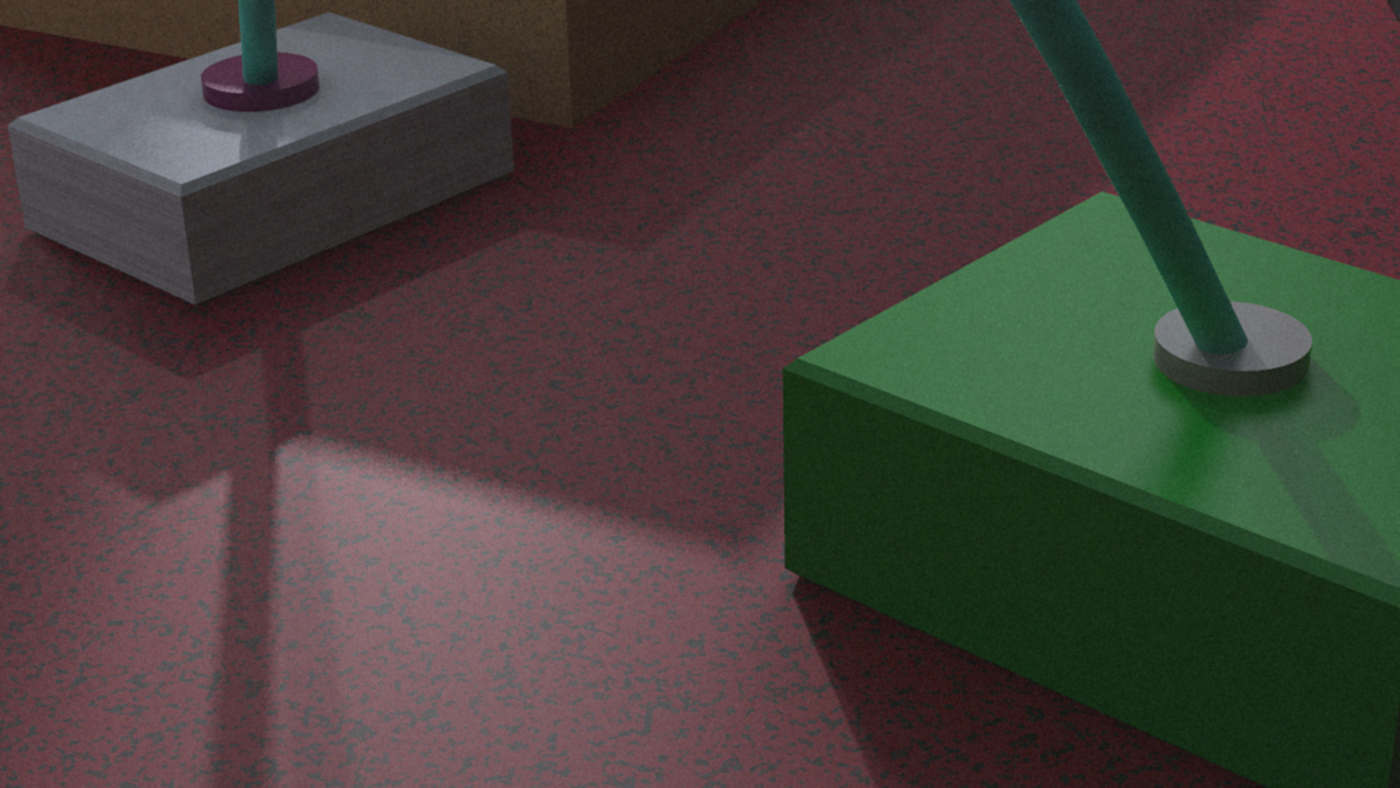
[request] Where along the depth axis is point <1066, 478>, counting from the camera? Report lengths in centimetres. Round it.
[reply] 40cm
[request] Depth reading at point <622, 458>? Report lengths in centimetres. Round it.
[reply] 50cm
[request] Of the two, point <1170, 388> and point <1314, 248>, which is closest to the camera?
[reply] point <1170, 388>
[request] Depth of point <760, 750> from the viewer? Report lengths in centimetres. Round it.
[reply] 41cm
